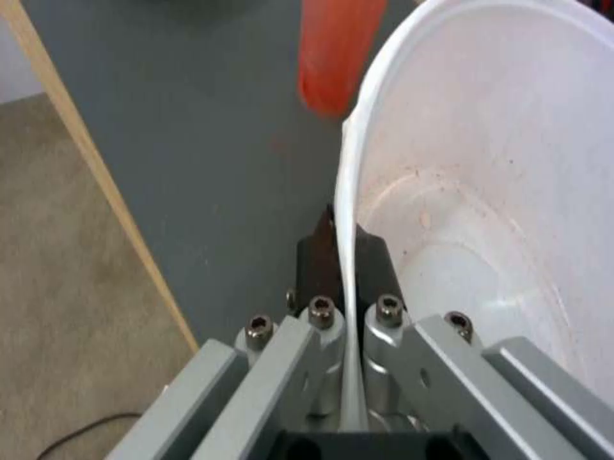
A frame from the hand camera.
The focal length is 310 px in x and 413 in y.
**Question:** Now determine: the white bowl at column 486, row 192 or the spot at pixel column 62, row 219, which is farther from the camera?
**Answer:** It's the spot at pixel column 62, row 219.

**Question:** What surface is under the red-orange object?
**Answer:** It is on a flat, dark grey surface.

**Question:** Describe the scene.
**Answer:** A metal gripper is holding the rim of a large white plastic container that is open and looks empty apart from some small specks and smudges. A red-orange object lies nearby on a dark grey surface with a light wood-coloured edge. Beige flooring and a thin dark cable are visible beyond the edge.

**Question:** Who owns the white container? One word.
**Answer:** Unknown

